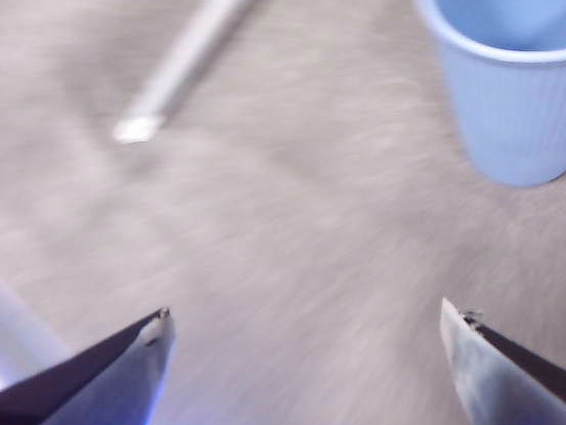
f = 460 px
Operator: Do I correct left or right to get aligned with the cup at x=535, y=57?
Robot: I'm going with right.
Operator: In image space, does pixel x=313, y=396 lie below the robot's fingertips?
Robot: Yes.
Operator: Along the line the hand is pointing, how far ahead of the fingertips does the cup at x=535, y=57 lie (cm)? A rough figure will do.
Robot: Close to 5 cm.
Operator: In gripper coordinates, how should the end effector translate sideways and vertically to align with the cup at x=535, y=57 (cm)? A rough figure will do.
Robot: Move the gripper 7 cm to the right and 7 cm up.
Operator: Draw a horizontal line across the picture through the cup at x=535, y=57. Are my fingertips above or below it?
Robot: In the picture, the fingertips are below the cup at x=535, y=57.
